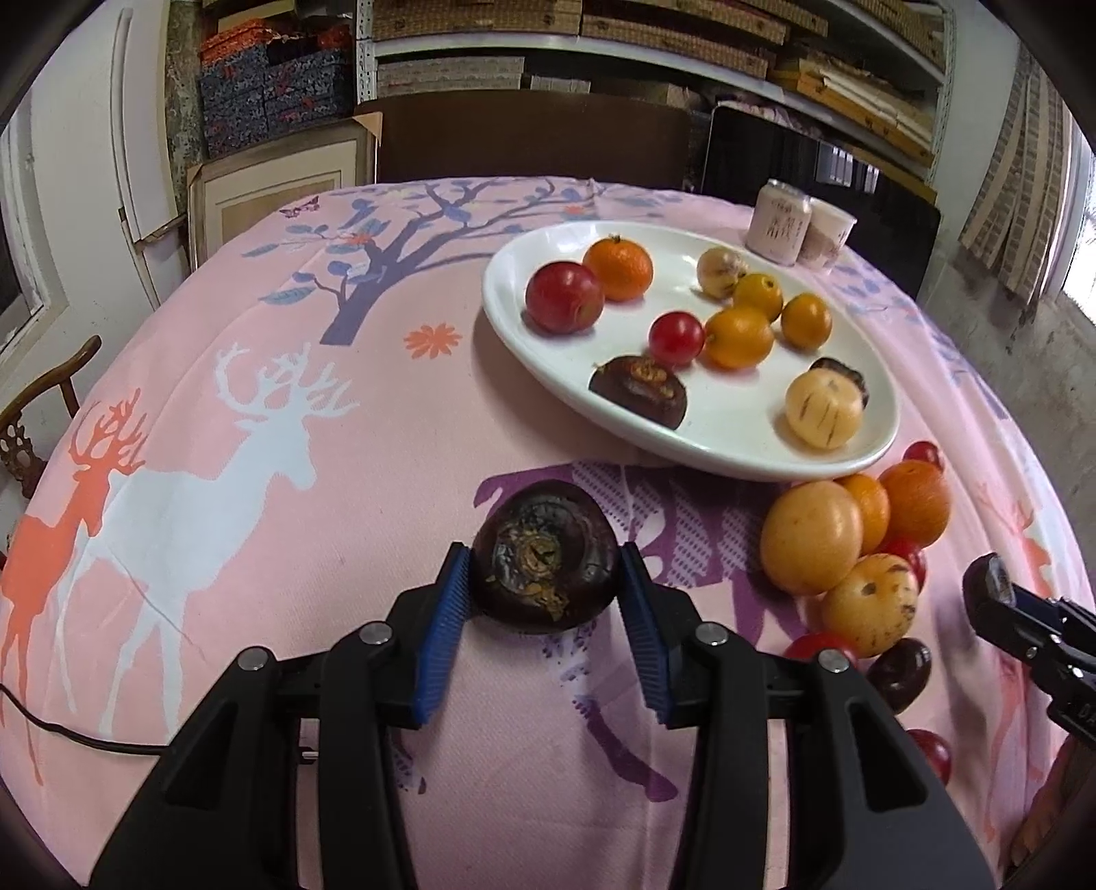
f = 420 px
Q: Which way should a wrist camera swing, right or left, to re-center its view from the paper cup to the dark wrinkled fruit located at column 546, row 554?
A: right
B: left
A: B
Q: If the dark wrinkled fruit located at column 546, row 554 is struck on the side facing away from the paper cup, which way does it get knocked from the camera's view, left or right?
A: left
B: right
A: B
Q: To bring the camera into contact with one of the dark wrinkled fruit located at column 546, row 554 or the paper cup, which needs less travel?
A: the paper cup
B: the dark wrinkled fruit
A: B
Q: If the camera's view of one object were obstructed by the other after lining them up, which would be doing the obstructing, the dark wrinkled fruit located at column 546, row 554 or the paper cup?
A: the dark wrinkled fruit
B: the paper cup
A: A
